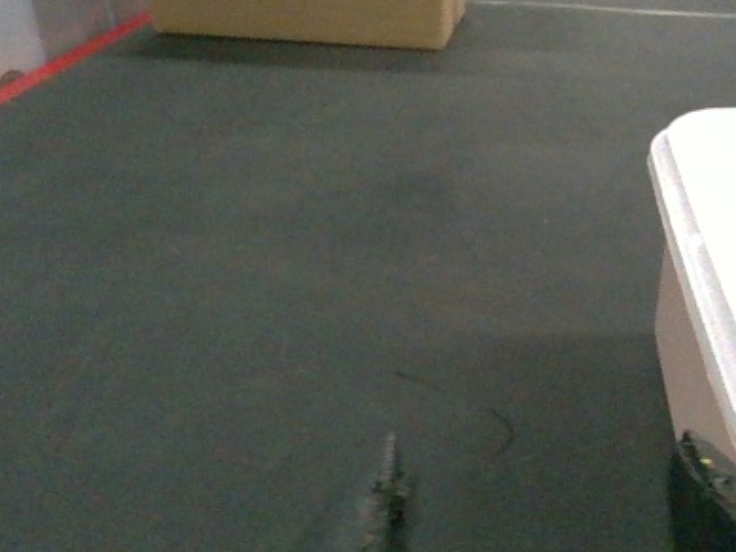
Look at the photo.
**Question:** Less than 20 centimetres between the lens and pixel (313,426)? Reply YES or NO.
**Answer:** NO

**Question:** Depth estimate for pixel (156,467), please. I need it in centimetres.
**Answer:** I'd say 44 centimetres.

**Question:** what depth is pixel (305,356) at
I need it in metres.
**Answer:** Pixel (305,356) sits about 0.52 metres away.

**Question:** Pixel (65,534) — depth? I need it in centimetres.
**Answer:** Looks like 41 centimetres.

